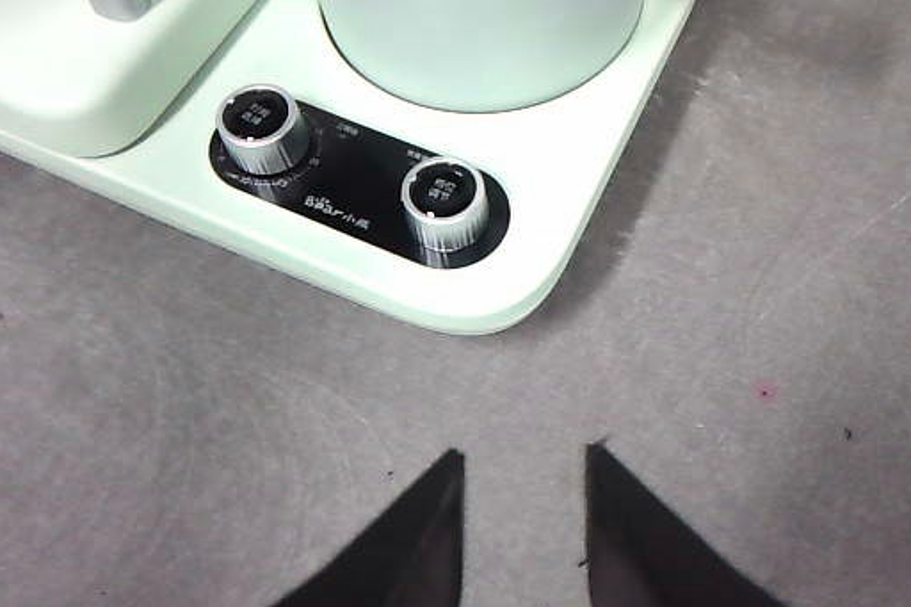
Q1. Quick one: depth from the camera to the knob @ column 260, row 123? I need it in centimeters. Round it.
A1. 32 cm

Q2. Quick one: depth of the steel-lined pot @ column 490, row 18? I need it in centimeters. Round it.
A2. 31 cm

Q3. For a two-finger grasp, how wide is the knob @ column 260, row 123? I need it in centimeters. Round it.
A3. 3 cm

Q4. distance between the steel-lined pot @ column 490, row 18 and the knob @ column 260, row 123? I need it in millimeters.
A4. 102 mm

